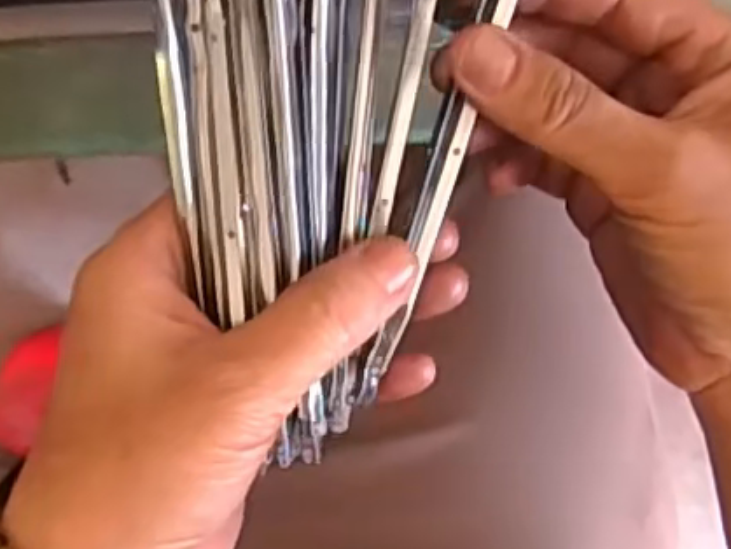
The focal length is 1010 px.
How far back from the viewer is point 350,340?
0.788ft

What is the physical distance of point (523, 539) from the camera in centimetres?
39.7

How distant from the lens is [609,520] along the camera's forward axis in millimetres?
404

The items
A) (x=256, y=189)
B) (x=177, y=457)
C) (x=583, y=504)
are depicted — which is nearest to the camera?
(x=177, y=457)

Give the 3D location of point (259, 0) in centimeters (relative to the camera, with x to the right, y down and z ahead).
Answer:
(-2.5, -6.6, 24.3)

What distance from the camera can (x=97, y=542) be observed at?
22.0 centimetres

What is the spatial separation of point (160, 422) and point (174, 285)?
3.7 cm

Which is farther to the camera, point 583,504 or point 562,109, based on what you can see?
point 583,504

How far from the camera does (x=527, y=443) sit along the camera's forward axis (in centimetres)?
40.3

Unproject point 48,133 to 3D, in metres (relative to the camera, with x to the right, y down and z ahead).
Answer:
(-0.105, -0.046, 0.336)

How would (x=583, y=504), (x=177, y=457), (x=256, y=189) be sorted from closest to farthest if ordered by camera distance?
(x=177, y=457), (x=256, y=189), (x=583, y=504)

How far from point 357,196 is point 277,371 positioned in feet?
0.173

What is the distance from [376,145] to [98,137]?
12.0 centimetres

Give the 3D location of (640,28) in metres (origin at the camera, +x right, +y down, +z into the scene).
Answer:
(0.071, -0.063, 0.256)

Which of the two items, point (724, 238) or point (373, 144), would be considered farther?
point (373, 144)

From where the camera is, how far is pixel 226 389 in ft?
0.752

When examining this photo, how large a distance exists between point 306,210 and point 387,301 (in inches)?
1.22

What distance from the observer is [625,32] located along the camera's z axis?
0.258 m

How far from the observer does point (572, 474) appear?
0.403 m

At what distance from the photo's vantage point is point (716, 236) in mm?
229

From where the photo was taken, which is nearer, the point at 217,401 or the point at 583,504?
the point at 217,401

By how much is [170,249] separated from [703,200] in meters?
0.129
